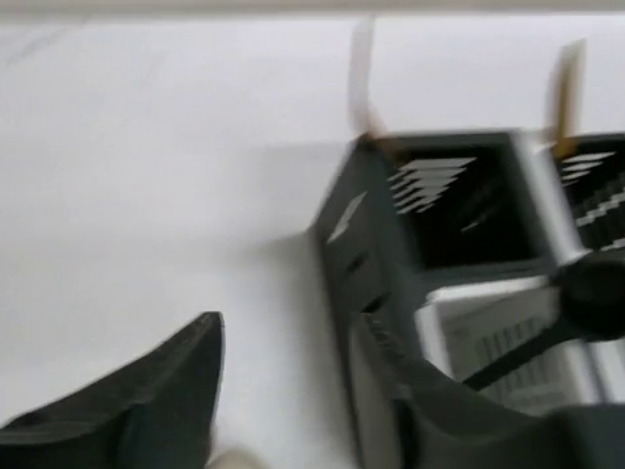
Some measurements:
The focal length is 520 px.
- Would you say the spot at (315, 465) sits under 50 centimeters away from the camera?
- Yes.
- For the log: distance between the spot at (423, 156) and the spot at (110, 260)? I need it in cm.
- 23.0 centimeters.
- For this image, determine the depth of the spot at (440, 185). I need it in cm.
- 34.8 centimeters.
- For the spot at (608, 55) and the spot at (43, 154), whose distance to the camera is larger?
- The spot at (608, 55).
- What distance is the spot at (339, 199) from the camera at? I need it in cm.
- 33.0 centimeters.
